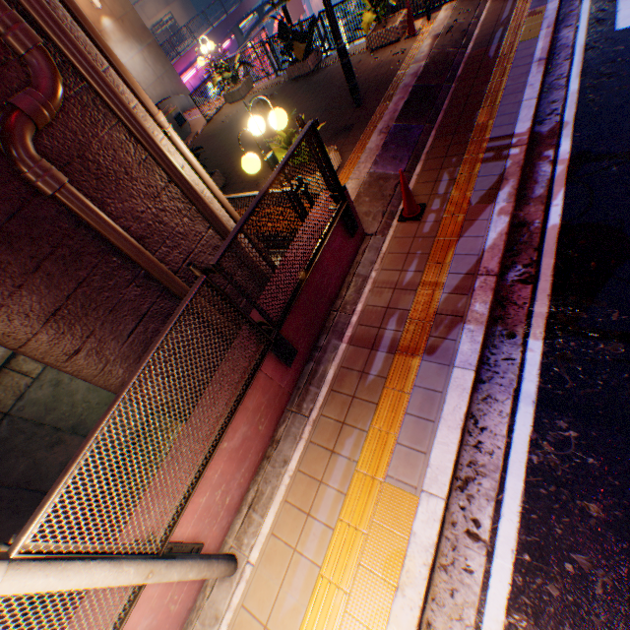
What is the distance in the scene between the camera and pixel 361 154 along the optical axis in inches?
270

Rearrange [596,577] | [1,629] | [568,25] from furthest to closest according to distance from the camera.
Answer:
[568,25] > [596,577] > [1,629]

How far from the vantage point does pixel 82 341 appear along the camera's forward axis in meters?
3.53

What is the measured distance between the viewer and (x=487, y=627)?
2590 mm

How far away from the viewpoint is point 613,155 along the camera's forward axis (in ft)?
15.1

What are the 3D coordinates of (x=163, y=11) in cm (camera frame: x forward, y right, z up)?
(4312, -2069, 4158)

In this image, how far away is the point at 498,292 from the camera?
4152mm

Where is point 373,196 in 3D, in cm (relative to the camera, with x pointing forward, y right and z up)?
(590, 110, 222)

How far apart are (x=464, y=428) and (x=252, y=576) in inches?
109

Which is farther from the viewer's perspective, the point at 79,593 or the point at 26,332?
the point at 79,593

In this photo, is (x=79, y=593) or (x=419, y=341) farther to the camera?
(x=79, y=593)

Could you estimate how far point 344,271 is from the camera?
5.06m

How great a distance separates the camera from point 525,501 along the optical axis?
2.92 meters

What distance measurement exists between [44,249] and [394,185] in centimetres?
535

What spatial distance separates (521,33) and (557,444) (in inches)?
355

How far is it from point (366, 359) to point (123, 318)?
310 centimetres

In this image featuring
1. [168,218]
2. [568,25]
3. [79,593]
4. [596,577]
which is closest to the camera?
[596,577]

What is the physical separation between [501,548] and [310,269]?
11.1ft

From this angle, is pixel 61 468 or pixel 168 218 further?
pixel 61 468

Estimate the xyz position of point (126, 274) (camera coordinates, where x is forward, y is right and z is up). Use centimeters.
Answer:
(381, -228, 49)

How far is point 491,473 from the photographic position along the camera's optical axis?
3.13m

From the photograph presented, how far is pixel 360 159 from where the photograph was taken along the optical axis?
6.64 metres

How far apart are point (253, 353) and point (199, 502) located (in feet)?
5.33
